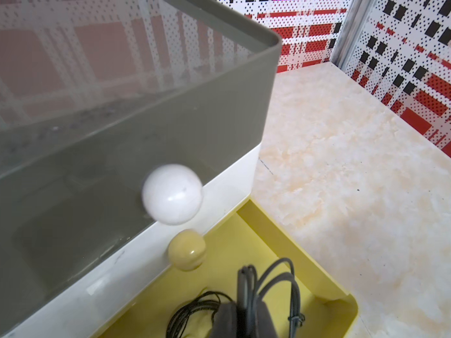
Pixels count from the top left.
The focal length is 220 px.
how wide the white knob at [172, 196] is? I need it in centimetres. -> 2.7
